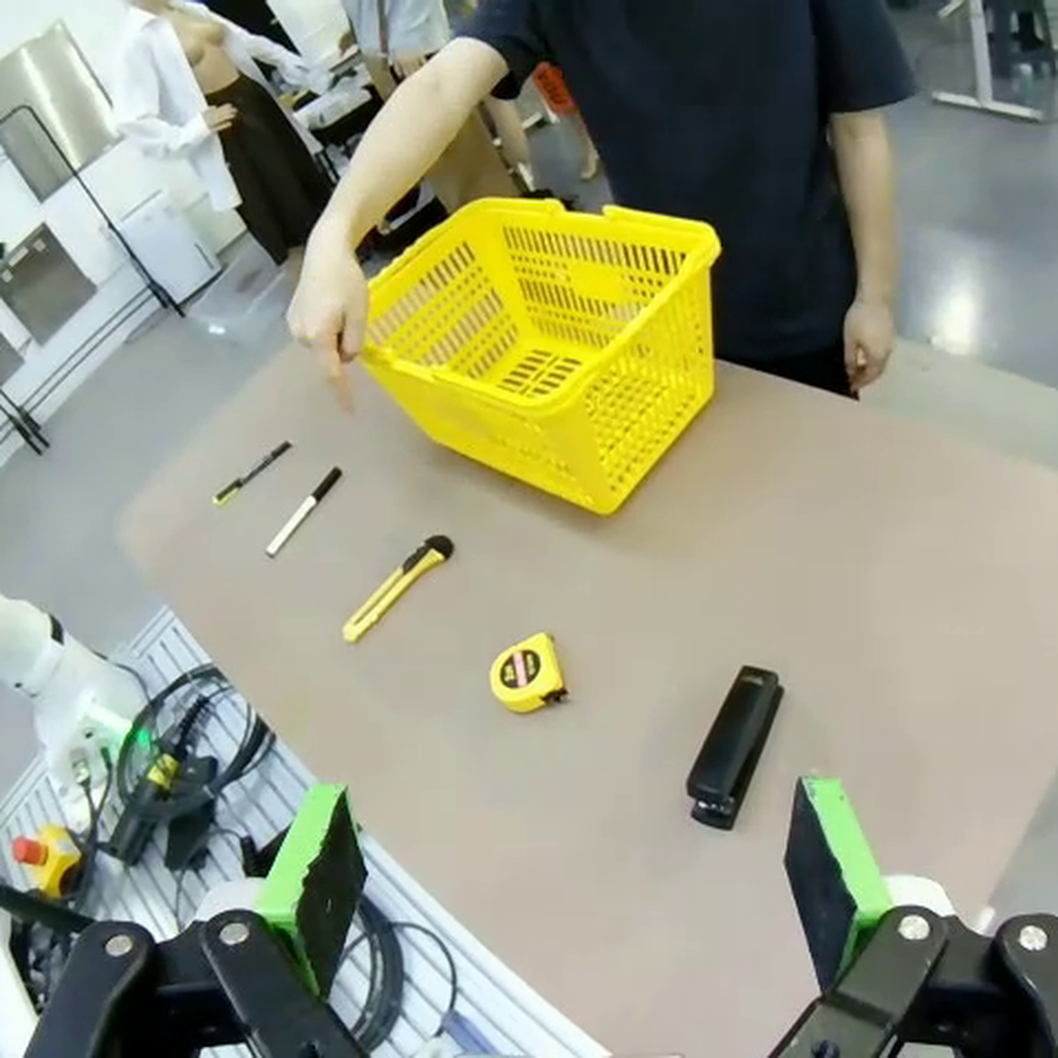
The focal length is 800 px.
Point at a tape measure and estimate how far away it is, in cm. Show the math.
Location: (525, 677)
Endpoints: (493, 692), (559, 662)
Span in the image = sqrt((559 - 493)**2 + (692 - 662)**2) = 72 px
True span ~ 6.1 cm
Depth = focal length * true span / span in the image = 800 * 6.1 / 72 = 67.8 cm
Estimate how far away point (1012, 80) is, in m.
2.796
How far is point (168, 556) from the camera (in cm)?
98.9
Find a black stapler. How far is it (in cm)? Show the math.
Location: (721, 772)
Endpoints: (703, 824), (759, 671)
Span in the image = sqrt((759 - 703)**2 + (824 - 671)**2) = 163 px
True span ~ 11.9 cm
Depth = focal length * true span / span in the image = 800 * 11.9 / 163 = 58.4 cm
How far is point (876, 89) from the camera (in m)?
0.714
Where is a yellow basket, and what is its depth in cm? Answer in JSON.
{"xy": [541, 331], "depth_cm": 94.8}
